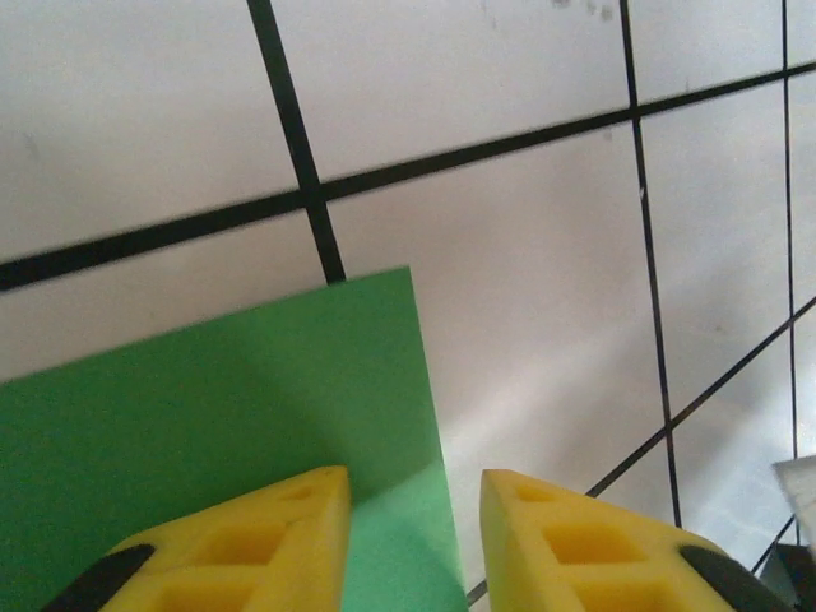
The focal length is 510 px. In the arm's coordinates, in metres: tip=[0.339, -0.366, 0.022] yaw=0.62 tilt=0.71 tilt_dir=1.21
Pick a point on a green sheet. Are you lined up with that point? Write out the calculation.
Green sheet: at (129, 439)
Going straight down, the gripper lands at: (383, 474)
Gap right in the picture ~ -0.045 m
Gap up in the picture ~ 0.016 m
Picture right, in the arm's axes = (cos(yaw), sin(yaw)) = (cos(0.62), sin(0.62)) = (0.814, 0.581)
Picture up, in the arm's axes = (-sin(yaw), cos(yaw)) = (-0.581, 0.814)
Move = gap right * picture right + gap up * picture up = -0.045 * (0.814, 0.581) + 0.016 * (-0.581, 0.814) = (-0.046, -0.013) m
New position = tip + move = (0.339, -0.366) + (-0.046, -0.013) = (0.293, -0.379) m
Length of the move = sqrt((-0.046)**2 + (-0.013)**2) = 0.048 m
Lined up (within 0.02 m)? 0.048 >= 0.02, so no
